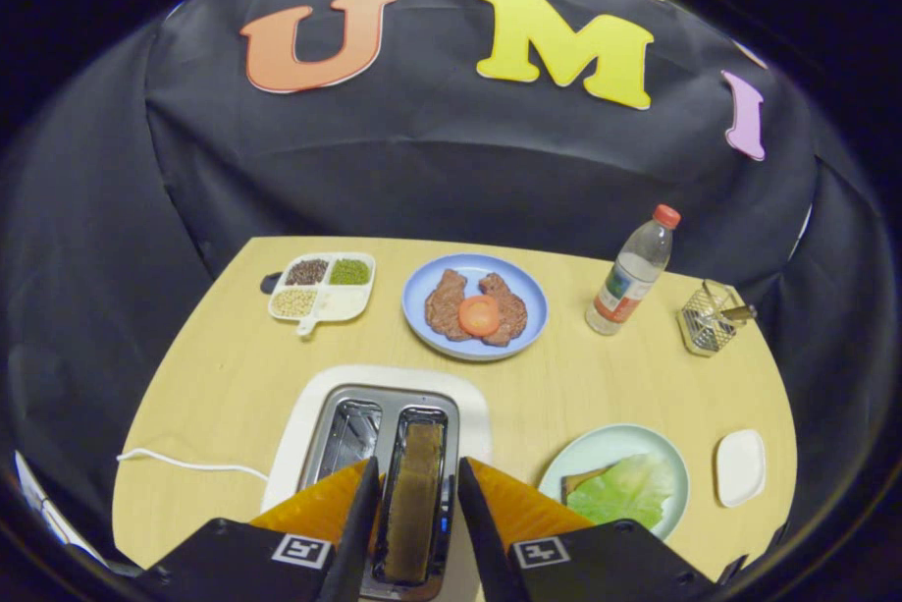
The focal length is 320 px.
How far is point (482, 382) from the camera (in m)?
0.380
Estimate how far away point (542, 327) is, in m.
0.402
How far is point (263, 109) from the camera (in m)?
0.413
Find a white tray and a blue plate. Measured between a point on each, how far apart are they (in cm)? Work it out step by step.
White tray: pixel (341, 301), depth ≈ 44.3 cm
Blue plate: pixel (476, 266), depth ≈ 50.3 cm
Gap in the image plane ≈ 21.5 cm
Depth gap = 50.3 - 44.3 = 6.0 cm
Distance = sqrt(gap in the image plane^2 + depth gap^2) = sqrt(21.5^2 + 6.0^2) = 22.3 cm
